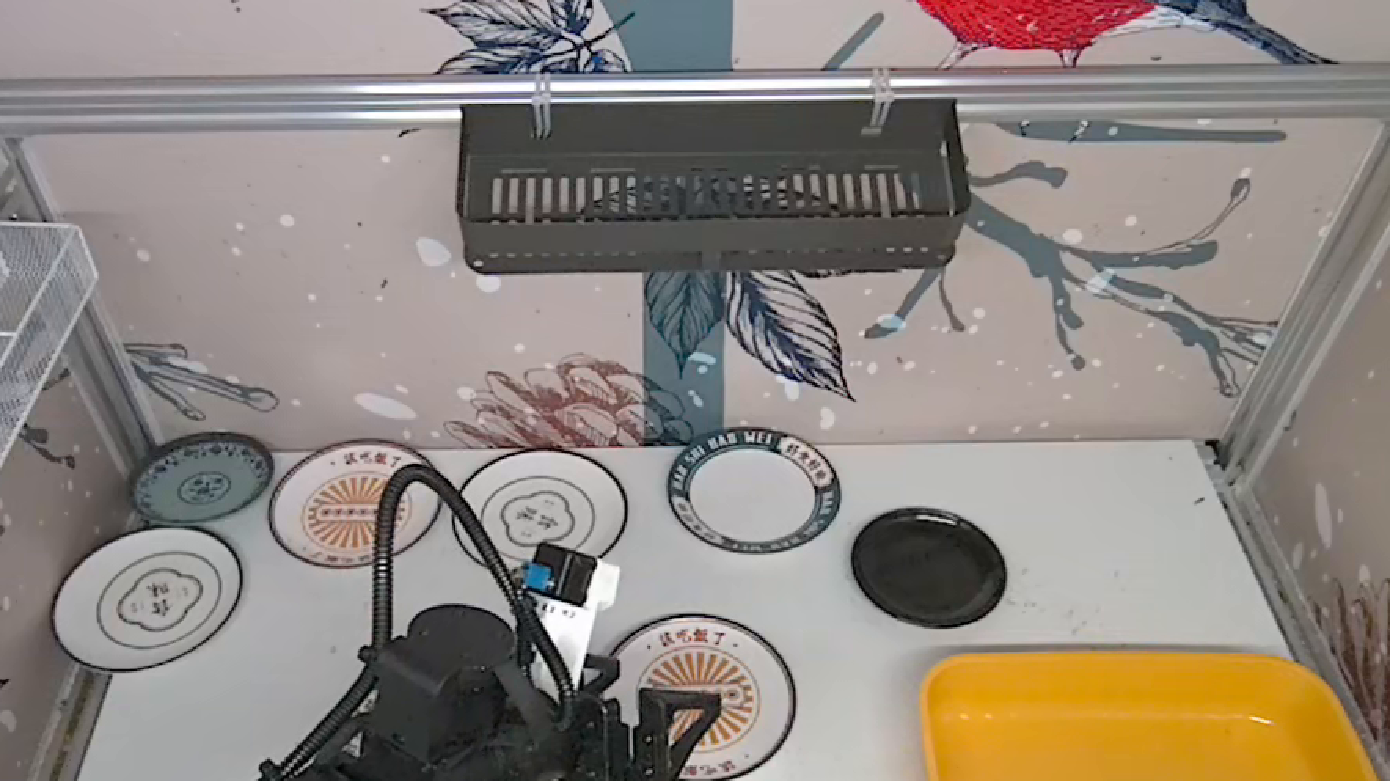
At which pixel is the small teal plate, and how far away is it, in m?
(197, 476), 1.214 m
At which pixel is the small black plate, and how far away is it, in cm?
(929, 568), 112.4 cm
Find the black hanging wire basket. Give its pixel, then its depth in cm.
(616, 186), 107.6 cm
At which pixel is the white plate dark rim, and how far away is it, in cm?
(146, 596), 111.2 cm
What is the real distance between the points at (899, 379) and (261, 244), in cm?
65.3
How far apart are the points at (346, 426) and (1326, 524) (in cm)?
100.7
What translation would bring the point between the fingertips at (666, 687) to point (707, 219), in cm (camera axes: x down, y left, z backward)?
-40.1, -4.6, -30.0
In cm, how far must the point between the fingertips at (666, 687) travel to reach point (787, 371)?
53.6
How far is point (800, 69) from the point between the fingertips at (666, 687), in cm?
54.2
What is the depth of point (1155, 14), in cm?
92.3
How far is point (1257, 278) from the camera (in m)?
1.097
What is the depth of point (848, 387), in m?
1.220
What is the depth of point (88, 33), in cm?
91.2
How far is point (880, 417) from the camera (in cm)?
123.7
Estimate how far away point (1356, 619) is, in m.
1.070
